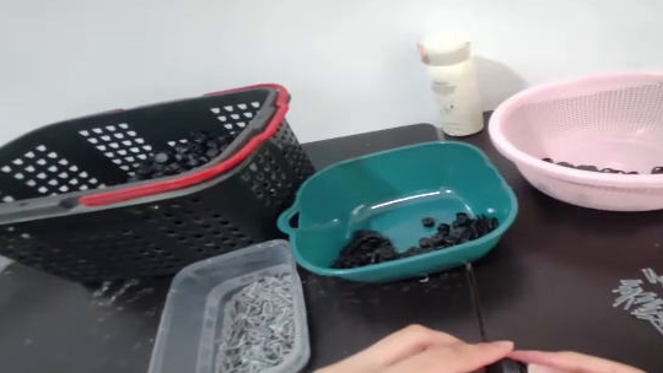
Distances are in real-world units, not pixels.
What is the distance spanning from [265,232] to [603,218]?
0.384 m

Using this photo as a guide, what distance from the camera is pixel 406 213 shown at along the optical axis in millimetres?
465

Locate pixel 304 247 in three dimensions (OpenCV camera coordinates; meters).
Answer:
(-0.022, 0.073, 0.373)

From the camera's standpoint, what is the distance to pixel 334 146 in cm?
79.7

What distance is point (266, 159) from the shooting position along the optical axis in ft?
1.451

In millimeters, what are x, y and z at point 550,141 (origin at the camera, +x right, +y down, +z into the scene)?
(277, -79, 452)

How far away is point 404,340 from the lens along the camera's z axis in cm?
17.8

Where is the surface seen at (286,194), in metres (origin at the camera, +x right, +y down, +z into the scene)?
(-0.046, 0.012, 0.471)

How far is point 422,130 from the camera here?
68.4 centimetres

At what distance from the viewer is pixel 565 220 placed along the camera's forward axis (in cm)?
41.0

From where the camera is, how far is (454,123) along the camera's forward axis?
0.573 m

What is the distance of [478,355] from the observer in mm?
171

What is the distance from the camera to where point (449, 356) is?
0.168 meters

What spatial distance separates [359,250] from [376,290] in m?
0.058
